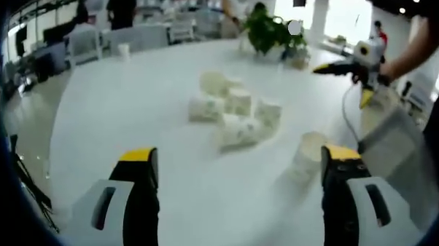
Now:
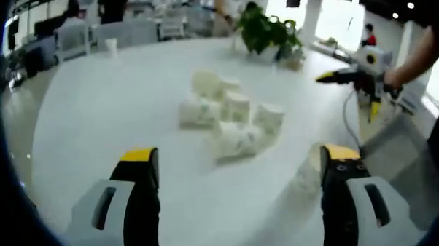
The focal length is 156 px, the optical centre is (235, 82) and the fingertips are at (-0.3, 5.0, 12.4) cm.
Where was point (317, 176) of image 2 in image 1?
[311, 166]
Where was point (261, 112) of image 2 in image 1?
[261, 105]
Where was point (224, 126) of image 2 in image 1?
[227, 118]
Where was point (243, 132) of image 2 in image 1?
[243, 123]
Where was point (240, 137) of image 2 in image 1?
[240, 127]
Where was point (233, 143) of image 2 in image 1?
[234, 133]
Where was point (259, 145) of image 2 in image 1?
[259, 136]
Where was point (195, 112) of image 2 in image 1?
[202, 108]
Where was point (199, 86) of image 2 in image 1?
[206, 85]
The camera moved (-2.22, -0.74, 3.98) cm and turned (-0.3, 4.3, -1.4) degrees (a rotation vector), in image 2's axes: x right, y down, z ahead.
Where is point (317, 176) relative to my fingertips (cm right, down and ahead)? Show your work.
Same point in image 1: (311, 166)
Lens distortion: too large to triangulate
Estimated depth ~ 16.5 cm
Right of the camera ~ 11.4 cm
Down from the camera ~ 13.0 cm
From the fingertips = (right, down, depth) - fingertips = (11.4, 13.0, 16.5) - (-0.3, 5.0, 12.4) = (11.7, 8.0, 4.1) cm
Would the fingertips close on that exact spot? no
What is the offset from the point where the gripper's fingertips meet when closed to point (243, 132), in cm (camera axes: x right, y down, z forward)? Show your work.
Same point in image 1: (243, 123)
Lens distortion: small
Without the rotation = (243, 123) rotated by (0.3, -4.3, 1.4) degrees = (230, 122)
Parallax in x = 230 - 243 = -13 px
Pixels from centre = 230 - 235 = -5 px
Depth = (focal length * move right - pixels from centre * move ahead) / parallax = (156 * (-2.22) - (-5) * 3.98) / (-13) = (-346.32 - (-19.9)) / (-13) = -326.42 / (-13) = 25.1 cm
Right of the camera ~ 1.4 cm
Down from the camera ~ 8.2 cm
From the fingertips = (right, down, depth) - fingertips = (1.4, 8.2, 25.1) - (-0.3, 5.0, 12.4) = (1.7, 3.2, 12.7) cm
Would the fingertips close on that exact spot? no
